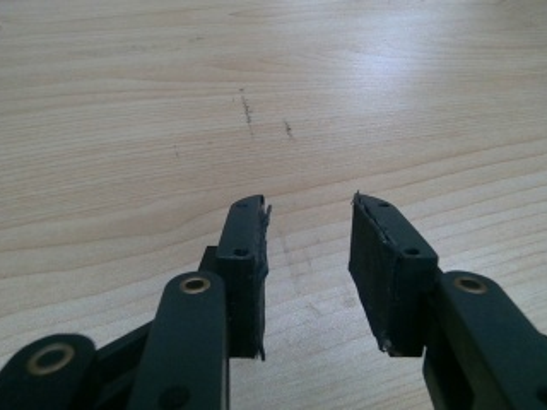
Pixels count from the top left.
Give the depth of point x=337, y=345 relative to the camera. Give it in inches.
5.8 inches.
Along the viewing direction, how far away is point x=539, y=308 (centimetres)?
16.3 centimetres.
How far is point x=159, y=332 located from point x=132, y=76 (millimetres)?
202 millimetres.
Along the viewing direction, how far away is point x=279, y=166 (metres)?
0.195 metres.
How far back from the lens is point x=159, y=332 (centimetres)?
6.1 centimetres.
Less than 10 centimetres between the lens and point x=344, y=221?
No.
